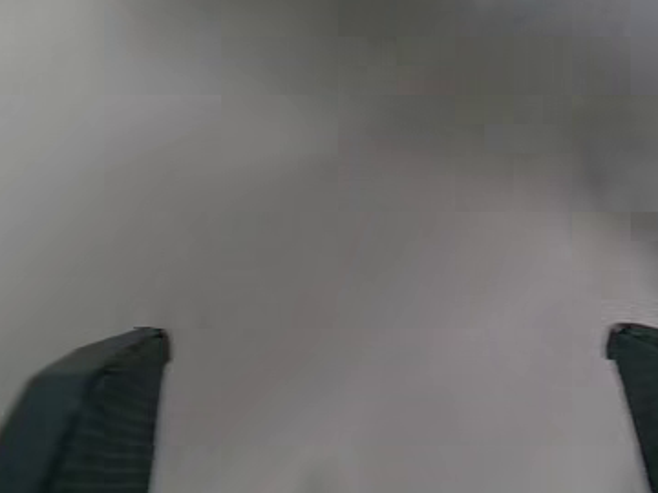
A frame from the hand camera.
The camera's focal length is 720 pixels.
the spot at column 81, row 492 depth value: 6.5 centimetres
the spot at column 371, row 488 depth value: 13.3 centimetres
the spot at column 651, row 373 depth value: 8.9 centimetres
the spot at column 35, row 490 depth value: 5.9 centimetres
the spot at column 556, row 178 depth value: 19.1 centimetres
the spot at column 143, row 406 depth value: 8.9 centimetres
